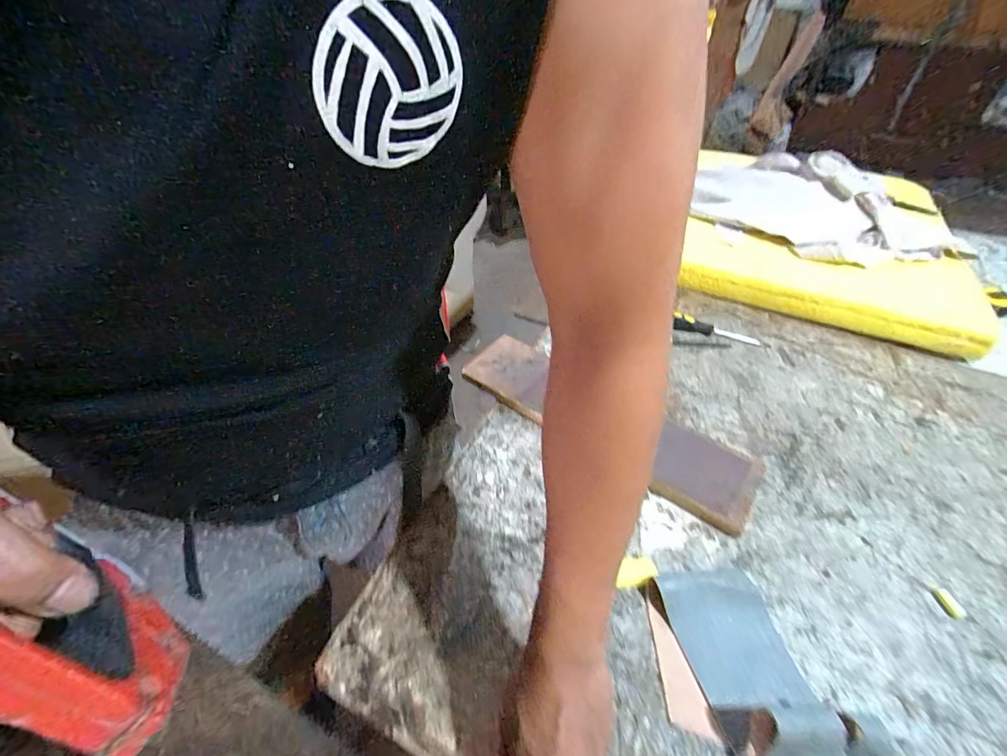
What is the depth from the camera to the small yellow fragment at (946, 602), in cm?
44.8
